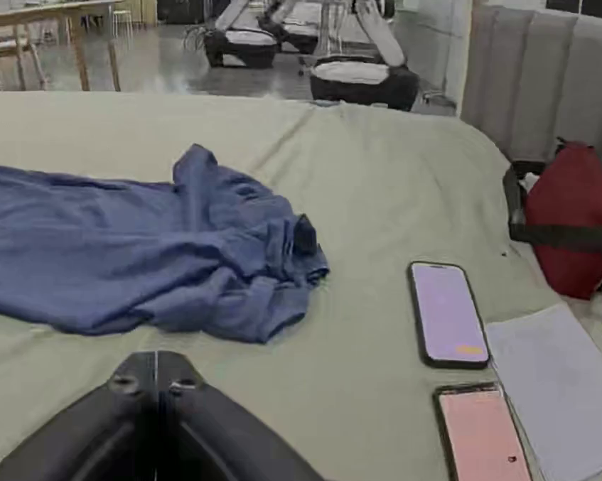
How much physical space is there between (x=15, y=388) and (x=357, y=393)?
0.30 meters

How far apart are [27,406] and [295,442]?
21.8 cm

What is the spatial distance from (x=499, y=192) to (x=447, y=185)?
0.11 metres

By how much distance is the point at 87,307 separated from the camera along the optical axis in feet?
1.18

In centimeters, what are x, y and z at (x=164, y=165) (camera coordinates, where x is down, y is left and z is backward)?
(-13.1, 23.7, -67.1)

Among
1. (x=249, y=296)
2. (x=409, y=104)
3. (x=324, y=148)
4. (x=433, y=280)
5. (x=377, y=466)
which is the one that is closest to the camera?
(x=377, y=466)

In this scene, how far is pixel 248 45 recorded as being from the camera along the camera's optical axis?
347.3 centimetres

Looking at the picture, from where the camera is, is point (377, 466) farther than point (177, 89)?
No

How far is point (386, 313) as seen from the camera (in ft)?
1.45

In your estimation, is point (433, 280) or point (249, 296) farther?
point (433, 280)

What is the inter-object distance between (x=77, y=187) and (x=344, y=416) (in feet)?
1.64

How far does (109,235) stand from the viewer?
1.461 feet

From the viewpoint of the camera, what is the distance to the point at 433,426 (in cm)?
33.1

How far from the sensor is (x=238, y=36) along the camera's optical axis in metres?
3.44

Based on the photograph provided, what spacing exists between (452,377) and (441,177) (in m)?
0.46

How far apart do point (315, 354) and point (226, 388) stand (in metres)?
0.09

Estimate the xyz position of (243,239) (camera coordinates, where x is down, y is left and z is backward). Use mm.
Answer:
(-1, 65, -460)

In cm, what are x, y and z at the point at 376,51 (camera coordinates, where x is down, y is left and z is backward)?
(-119.7, -56.3, -249.1)

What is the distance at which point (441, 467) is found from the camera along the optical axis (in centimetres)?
29.8

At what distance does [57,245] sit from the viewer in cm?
42.4

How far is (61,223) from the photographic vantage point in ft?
1.56

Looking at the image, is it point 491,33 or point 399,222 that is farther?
point 491,33

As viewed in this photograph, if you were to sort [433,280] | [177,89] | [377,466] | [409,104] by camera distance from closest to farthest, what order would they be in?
[377,466], [433,280], [409,104], [177,89]
